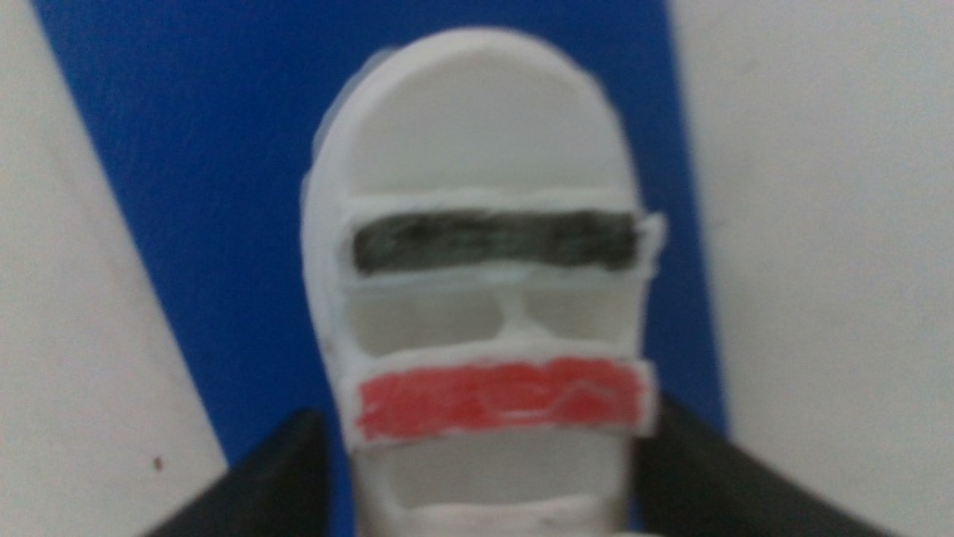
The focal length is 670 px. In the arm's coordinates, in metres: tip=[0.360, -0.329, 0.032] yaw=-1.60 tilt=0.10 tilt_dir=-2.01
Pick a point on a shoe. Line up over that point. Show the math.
Shoe: pixel (485, 196)
Where the gripper would land: (499, 444)
Error right in the image ≈ -0.001 m
Error up in the image ≈ 0.044 m
Image right, in the arm's axes = (cos(yaw), sin(yaw)) = (cos(-1.60), sin(-1.60)) = (-0.029, -1.000)
Image up, in the arm's axes = (-sin(yaw), cos(yaw)) = (1.000, -0.029)
Move = error right × image right + error up × image up = -0.001 × (-0.029, -1.000) + 0.044 × (1.000, -0.029) = (0.044, 0.000) m
Goal = tip + move = (0.360, -0.329) + (0.044, 0.000) = (0.404, -0.329) m
Length of the move = √(0.044² + 0.000²) = 0.044 m
Lined up before the move (within 0.02 m)? 0.044 ≥ 0.02, so no
